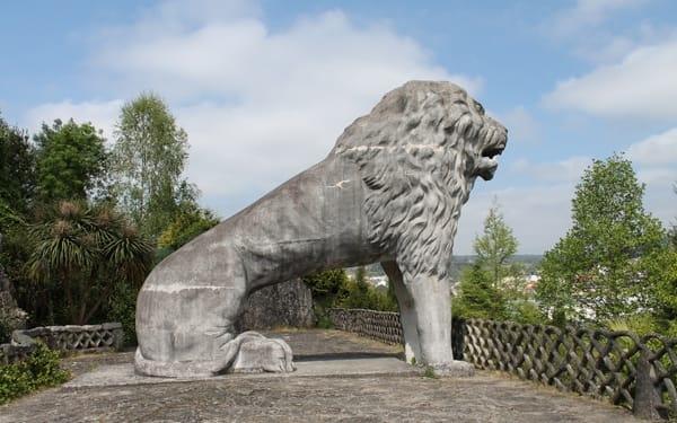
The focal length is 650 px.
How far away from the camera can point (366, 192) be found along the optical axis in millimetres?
8789

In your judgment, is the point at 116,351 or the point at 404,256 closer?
the point at 404,256

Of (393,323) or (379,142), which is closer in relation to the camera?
(379,142)

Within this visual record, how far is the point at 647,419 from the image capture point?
5973 mm

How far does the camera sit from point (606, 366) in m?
6.87

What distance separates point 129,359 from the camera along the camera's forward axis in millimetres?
12719

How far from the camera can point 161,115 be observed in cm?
3562

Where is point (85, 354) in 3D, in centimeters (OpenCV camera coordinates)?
(-548, 310, 1404)

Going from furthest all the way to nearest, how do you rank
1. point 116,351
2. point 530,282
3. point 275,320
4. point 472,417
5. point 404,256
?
1. point 275,320
2. point 530,282
3. point 116,351
4. point 404,256
5. point 472,417

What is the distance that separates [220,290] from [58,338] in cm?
724

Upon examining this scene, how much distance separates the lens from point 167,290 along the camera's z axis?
27.6 feet

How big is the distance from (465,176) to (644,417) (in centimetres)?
422

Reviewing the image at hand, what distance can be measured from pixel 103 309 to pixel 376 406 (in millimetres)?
11868

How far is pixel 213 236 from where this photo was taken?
876 cm

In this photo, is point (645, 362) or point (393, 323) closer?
point (645, 362)

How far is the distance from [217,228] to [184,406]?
2.92m

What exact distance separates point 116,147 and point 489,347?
96.9ft

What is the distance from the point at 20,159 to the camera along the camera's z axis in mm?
28250

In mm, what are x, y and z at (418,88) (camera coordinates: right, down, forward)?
(1114, -1722, 9086)

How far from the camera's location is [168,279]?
27.9 feet

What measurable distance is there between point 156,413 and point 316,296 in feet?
63.9

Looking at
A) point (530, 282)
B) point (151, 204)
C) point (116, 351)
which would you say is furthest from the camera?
point (151, 204)

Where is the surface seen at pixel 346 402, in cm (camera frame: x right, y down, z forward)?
(9, 201, 684)
